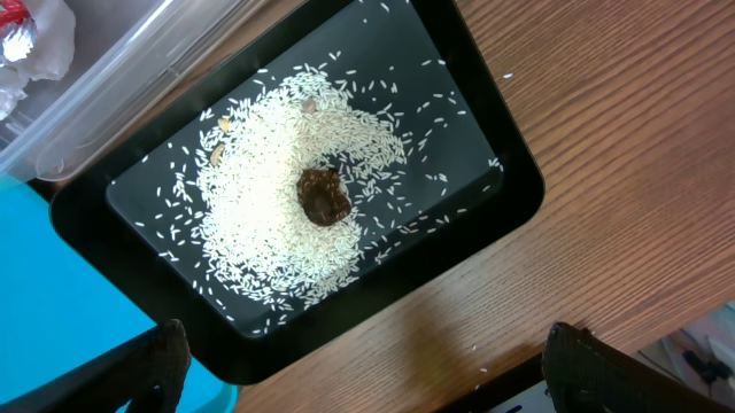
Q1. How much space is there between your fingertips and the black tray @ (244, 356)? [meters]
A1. 0.243 meters.

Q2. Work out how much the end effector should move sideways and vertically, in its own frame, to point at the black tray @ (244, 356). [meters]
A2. 0.098 meters left, 0.165 meters down.

